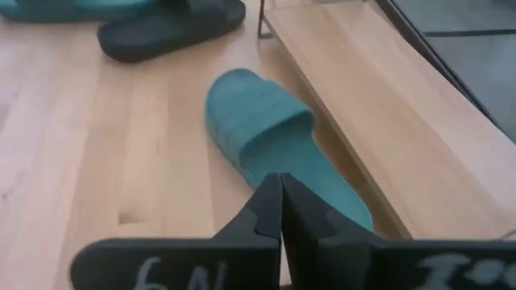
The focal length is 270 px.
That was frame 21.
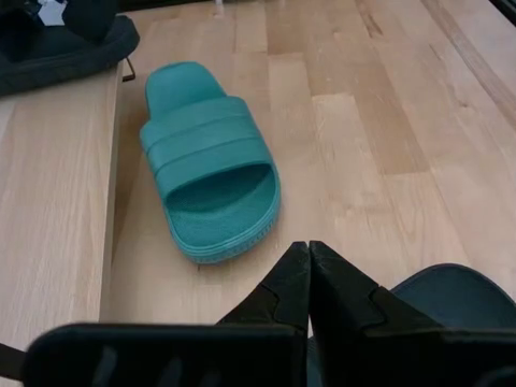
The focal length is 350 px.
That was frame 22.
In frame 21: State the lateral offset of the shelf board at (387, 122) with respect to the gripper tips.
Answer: right 144 millimeters
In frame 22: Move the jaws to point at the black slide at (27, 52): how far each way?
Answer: left 277 millimeters, then up 76 millimeters
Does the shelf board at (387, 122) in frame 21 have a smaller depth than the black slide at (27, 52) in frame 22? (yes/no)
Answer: yes
